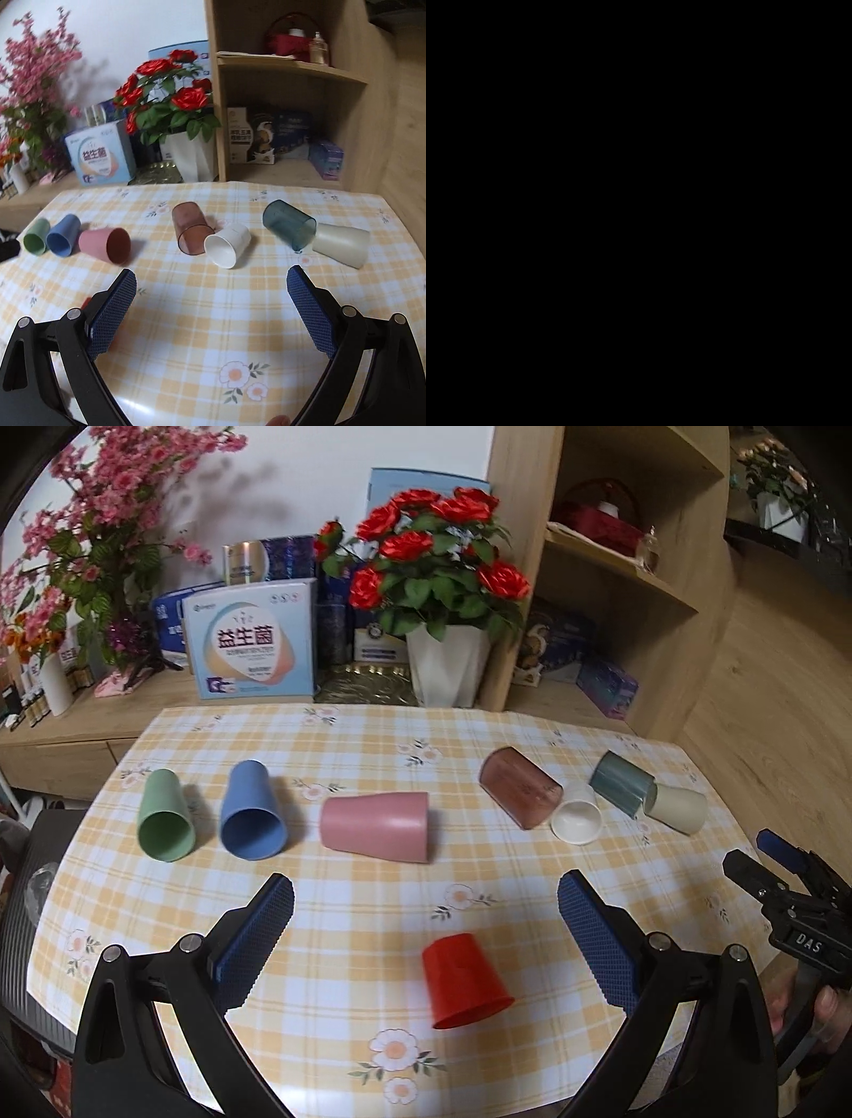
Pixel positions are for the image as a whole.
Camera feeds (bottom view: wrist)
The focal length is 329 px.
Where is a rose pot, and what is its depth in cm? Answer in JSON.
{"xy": [445, 666], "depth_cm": 54.3}
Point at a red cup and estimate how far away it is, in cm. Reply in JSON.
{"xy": [464, 980], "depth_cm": 20.1}
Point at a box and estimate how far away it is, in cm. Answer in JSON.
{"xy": [254, 642], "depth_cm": 53.0}
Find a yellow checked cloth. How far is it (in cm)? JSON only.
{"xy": [346, 905], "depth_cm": 29.1}
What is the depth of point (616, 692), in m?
0.70
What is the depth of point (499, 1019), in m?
0.22
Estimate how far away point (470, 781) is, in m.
0.45
